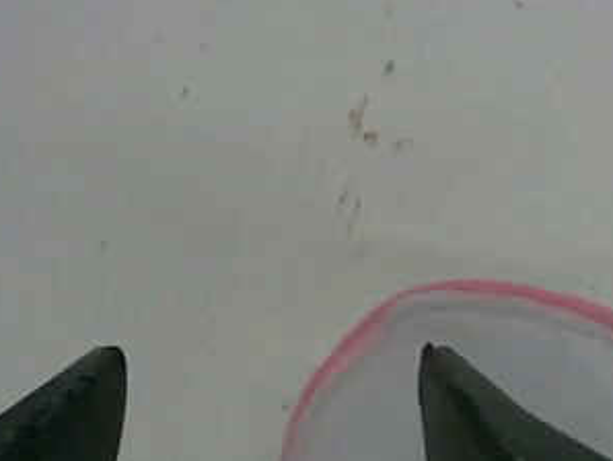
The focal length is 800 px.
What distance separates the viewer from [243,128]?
402mm

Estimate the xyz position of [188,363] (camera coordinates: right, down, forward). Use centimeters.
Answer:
(-5.4, 6.1, 37.0)

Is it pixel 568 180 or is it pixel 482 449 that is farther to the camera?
pixel 568 180

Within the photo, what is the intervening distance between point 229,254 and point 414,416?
0.12 metres

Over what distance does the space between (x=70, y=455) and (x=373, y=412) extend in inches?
9.55

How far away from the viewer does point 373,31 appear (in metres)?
0.40

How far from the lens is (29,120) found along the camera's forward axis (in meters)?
0.43

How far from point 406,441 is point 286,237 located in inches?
4.25

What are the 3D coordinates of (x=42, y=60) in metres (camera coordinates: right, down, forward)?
(-0.146, -0.094, 0.447)

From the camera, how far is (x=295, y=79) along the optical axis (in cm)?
40.4

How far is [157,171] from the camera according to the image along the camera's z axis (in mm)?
406

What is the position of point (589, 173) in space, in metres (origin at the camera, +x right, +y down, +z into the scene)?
(0.126, -0.025, 0.353)

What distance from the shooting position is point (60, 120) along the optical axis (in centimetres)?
43.0

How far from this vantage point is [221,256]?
383mm

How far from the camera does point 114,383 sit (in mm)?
139

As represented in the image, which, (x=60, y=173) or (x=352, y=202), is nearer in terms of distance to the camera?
(x=352, y=202)

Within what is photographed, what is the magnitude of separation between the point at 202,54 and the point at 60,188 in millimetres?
101

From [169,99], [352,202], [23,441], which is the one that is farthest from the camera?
[169,99]

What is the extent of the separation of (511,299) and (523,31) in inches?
5.21

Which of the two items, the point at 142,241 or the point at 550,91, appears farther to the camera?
the point at 142,241

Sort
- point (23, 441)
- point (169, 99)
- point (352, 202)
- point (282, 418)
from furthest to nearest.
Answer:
point (169, 99) > point (352, 202) > point (282, 418) > point (23, 441)

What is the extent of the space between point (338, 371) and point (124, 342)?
0.10 metres

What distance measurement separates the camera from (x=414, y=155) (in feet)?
1.23
